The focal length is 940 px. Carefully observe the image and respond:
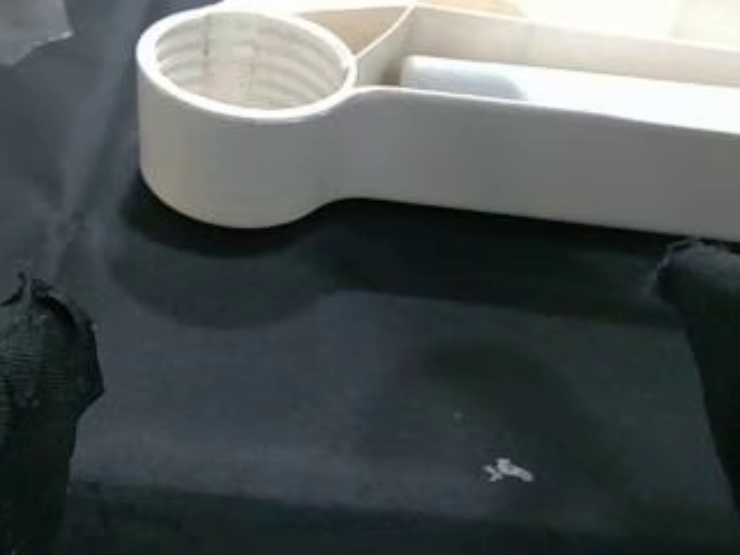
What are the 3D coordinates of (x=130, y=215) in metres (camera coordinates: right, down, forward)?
(-0.058, -0.015, 0.225)

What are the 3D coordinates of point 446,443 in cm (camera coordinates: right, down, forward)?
(1.5, 3.2, 18.9)

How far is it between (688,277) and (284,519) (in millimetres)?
94

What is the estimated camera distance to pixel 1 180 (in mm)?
223

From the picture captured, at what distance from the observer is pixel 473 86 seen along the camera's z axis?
10.08 inches

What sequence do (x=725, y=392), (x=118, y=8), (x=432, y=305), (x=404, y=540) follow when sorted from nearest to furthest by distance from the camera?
(x=725, y=392) → (x=404, y=540) → (x=432, y=305) → (x=118, y=8)

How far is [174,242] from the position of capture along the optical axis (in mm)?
221

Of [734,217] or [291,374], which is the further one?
[734,217]

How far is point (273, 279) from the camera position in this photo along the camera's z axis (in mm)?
216

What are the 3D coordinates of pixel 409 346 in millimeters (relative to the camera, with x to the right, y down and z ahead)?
(9, 15, 208)

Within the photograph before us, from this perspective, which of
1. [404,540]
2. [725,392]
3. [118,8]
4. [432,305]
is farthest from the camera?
[118,8]

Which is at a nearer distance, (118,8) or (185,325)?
(185,325)

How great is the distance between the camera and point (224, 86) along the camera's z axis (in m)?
0.246

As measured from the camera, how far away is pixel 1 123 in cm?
24.2

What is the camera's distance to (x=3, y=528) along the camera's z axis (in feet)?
0.255

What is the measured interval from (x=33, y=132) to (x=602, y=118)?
0.147 meters

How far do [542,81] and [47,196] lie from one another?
0.136m

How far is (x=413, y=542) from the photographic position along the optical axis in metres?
0.174

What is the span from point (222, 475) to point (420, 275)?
0.250 ft

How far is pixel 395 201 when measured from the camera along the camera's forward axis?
0.246m

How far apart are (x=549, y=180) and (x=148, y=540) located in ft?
0.440

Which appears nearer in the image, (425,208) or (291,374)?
(291,374)

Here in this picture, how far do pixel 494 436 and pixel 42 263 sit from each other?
10.4 centimetres
